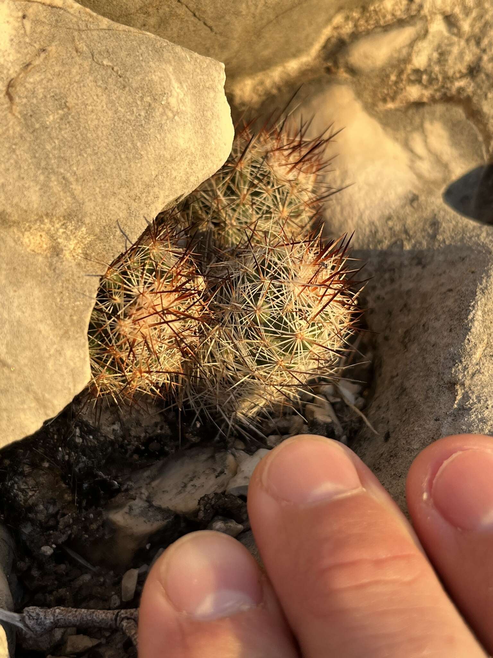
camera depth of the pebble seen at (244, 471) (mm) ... 116
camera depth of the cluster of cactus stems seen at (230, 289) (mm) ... 112
